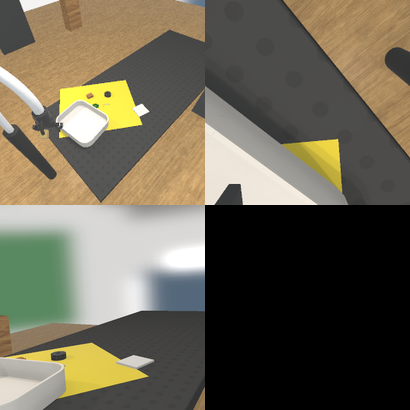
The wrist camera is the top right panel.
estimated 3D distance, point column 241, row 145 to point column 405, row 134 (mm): 1072
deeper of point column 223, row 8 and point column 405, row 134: point column 405, row 134
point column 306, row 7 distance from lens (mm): 1044
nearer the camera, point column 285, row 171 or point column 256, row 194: point column 285, row 171
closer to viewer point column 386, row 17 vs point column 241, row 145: point column 241, row 145
